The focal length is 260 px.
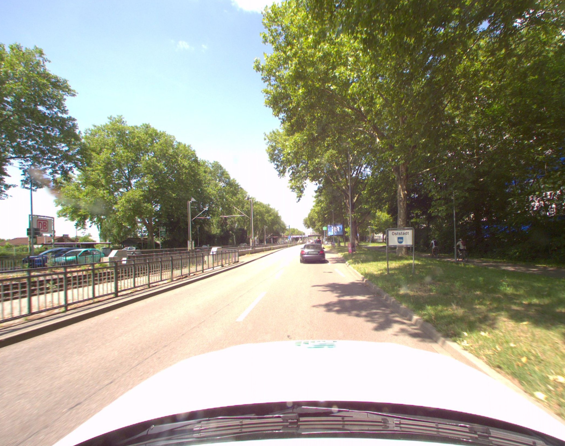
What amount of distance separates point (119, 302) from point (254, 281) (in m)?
4.77

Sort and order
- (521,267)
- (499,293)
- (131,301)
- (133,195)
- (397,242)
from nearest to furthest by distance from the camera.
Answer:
(499,293) < (131,301) < (397,242) < (521,267) < (133,195)

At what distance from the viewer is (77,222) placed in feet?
151

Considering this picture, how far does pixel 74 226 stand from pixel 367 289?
51.2 meters

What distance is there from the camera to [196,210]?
58.1m

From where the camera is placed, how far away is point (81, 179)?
41709 millimetres

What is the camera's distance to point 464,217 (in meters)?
26.6

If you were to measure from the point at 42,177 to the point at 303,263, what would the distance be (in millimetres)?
27144

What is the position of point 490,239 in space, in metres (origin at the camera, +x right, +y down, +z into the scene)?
(18.17, 1.37, 20.96)

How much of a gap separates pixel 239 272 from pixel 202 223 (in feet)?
160

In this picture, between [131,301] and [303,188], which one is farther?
[303,188]

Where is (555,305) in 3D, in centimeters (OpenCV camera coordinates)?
(492, 145, 412)

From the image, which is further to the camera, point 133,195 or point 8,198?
point 133,195

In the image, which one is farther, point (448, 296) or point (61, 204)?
point (61, 204)

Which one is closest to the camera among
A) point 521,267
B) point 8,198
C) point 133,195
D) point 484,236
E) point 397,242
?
point 397,242

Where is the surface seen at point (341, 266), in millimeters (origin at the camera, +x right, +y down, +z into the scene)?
(3838, 2740, 16473)

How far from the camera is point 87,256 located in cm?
2080

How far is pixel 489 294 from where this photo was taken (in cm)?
532

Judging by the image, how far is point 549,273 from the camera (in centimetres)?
1089

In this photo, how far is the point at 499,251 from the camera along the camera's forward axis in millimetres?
22455

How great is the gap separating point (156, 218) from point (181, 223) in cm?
517

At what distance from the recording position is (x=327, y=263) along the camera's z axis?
18445 mm

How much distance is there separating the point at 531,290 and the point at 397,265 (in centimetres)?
730
